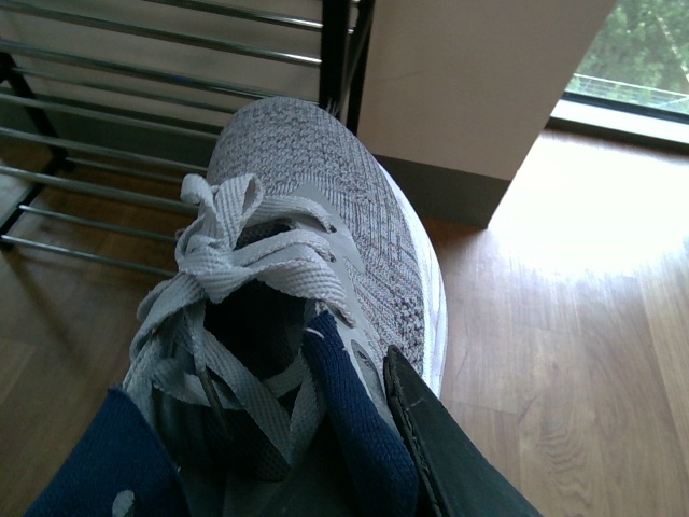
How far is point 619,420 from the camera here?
62.7cm

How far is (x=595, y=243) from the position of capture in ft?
2.69

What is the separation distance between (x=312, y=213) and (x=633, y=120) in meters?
1.09

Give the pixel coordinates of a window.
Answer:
(635, 55)

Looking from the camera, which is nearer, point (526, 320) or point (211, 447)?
point (211, 447)

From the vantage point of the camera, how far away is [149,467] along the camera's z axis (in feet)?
0.24

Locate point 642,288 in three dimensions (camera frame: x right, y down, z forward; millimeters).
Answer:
(541, 45, 773)

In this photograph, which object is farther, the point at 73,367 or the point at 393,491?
the point at 73,367

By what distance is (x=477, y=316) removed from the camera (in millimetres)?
696

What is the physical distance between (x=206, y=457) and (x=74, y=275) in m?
0.73

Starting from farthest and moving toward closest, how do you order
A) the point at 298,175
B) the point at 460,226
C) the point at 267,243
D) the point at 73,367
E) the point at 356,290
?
the point at 460,226
the point at 73,367
the point at 298,175
the point at 356,290
the point at 267,243

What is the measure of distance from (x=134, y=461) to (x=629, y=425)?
743 mm

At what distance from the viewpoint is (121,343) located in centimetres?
64.7

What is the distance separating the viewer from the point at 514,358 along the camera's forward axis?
662mm

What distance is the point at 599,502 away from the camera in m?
0.56

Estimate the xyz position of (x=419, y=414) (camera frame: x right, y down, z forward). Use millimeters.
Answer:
(13, 25, 72)

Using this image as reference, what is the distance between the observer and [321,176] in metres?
0.16

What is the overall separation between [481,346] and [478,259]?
169mm
